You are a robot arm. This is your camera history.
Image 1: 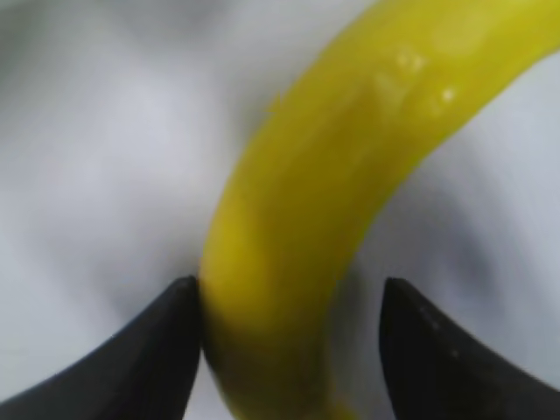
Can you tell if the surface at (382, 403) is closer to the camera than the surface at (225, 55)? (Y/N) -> N
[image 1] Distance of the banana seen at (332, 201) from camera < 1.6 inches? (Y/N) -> N
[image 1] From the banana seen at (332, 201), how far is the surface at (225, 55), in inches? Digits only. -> 2.0
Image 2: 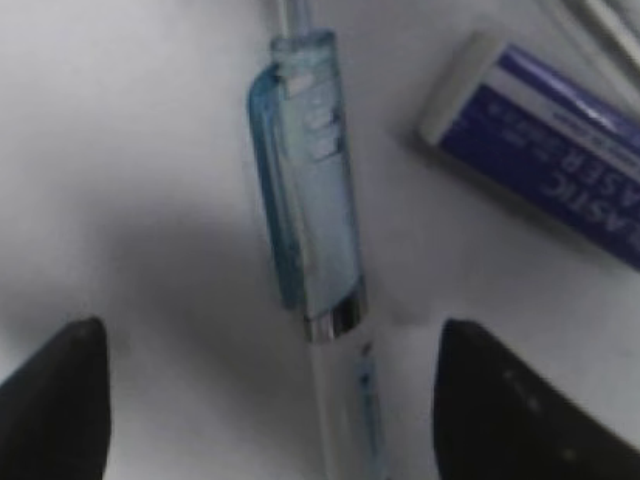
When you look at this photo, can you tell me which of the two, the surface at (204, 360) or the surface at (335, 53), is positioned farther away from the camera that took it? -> surface at (204, 360)
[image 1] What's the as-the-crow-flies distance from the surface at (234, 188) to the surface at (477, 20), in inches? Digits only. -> 2.5
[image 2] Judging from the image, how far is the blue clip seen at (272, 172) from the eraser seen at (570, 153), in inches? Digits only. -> 1.9
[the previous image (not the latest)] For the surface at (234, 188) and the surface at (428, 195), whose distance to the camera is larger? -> surface at (428, 195)
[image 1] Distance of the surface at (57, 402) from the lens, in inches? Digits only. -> 2.5
